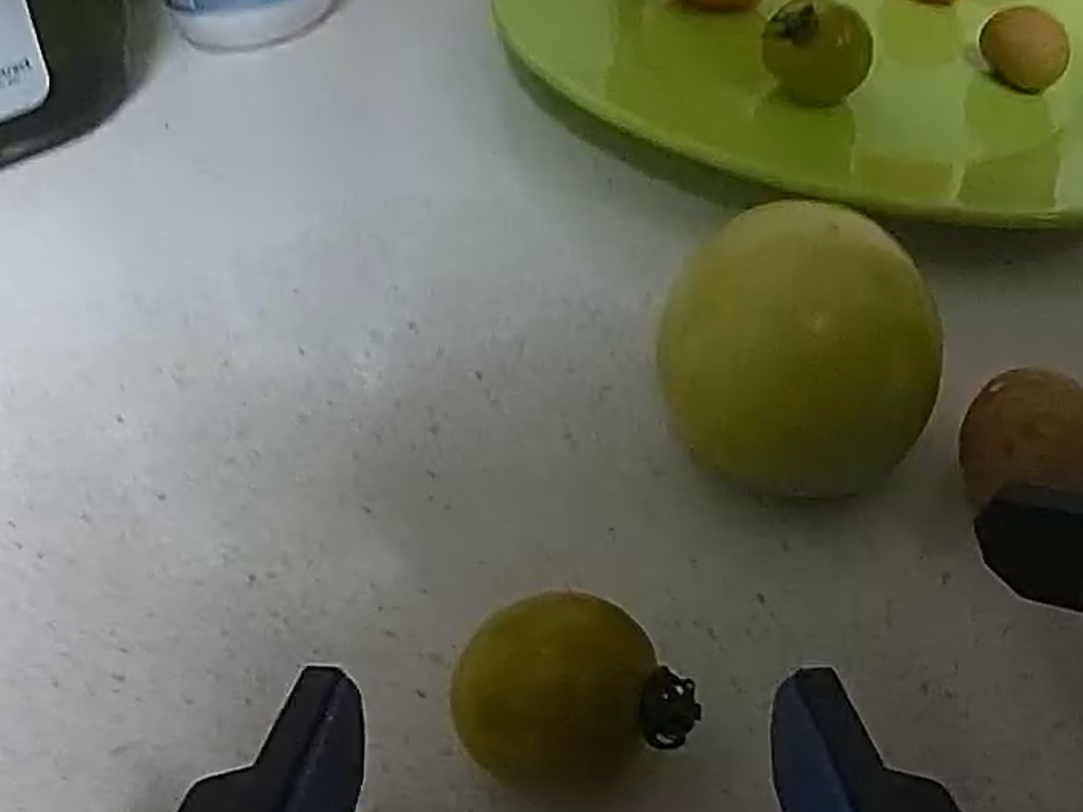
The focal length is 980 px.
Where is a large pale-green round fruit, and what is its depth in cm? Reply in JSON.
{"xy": [802, 326], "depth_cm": 14.3}
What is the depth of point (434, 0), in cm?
30.1
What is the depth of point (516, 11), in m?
0.25
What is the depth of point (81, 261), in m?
0.21
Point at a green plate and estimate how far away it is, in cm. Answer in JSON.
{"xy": [935, 139], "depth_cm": 23.8}
